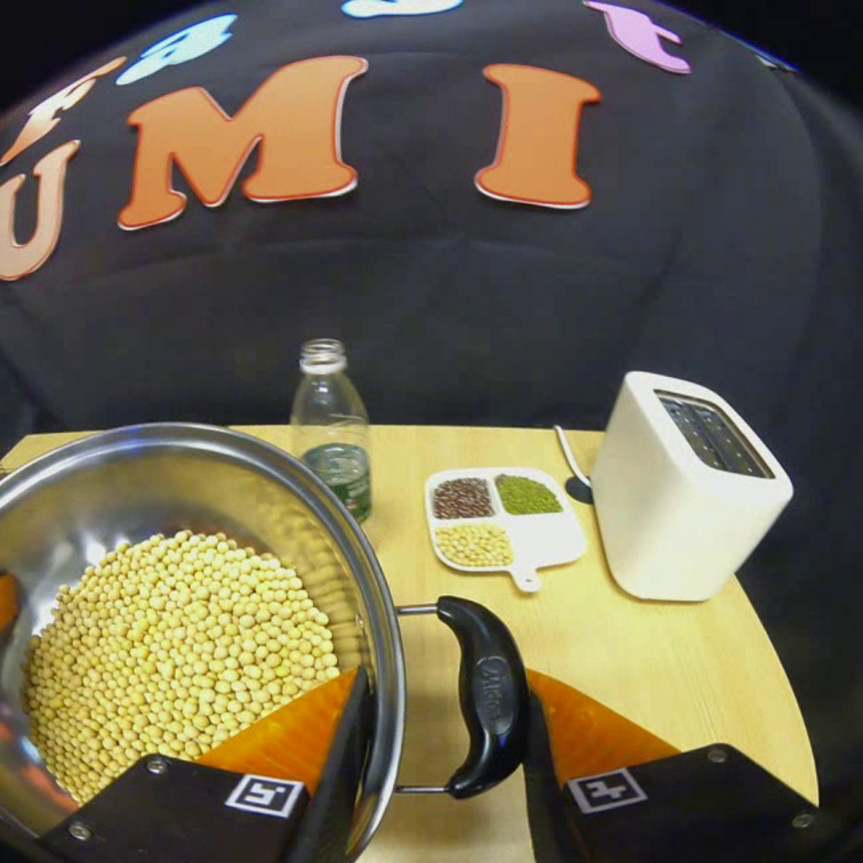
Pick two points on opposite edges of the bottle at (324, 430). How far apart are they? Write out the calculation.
True size ≈ 5.7 cm
Edges: (292, 432), (367, 429)
Apparent size = √((367 - 292)² + (432 - 429)²) = 75 px
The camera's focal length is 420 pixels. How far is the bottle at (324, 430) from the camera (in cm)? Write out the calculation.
Depth = focal length · true size / apparent size = 420 · 5.7 / 75 = 31.9 cm
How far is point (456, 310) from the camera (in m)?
0.585
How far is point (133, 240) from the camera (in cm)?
42.2
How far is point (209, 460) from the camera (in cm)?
19.2
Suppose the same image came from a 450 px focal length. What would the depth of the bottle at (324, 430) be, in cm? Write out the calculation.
Depth = focal length · true size / apparent size = 450 · 5.7 / 75 = 34.2 cm
